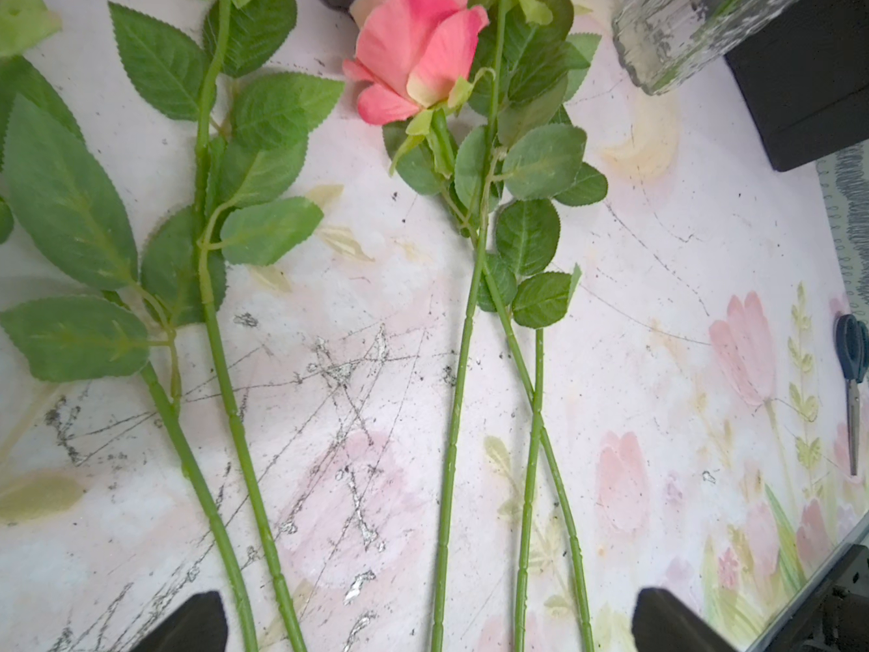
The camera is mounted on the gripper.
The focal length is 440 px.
To push the orange rose stem at (535, 431) toward the gripper, which side of it should your hand go on, right or left, as seen from the camera? right
A gripper starting at the camera moves straight at a fixed speed. Which of the orange rose stem at (535, 431) or the leafy flower stem at (166, 409) takes less time to reach? the leafy flower stem
From the camera's view, the space between the orange rose stem at (535, 431) and the leafy flower stem at (166, 409) lies on which side of the leafy flower stem at (166, 409), right or left? right
First claim: the leafy flower stem at (166, 409) is nearer the camera than the orange rose stem at (535, 431). Second claim: the orange rose stem at (535, 431) is nearer the camera than the leafy flower stem at (166, 409). Which is false, the first claim or the second claim? the second claim
In a 1x2 grid whose cells are indexed by increasing x, which cell contains the leafy flower stem at (166, 409), column 0 or column 1? column 0
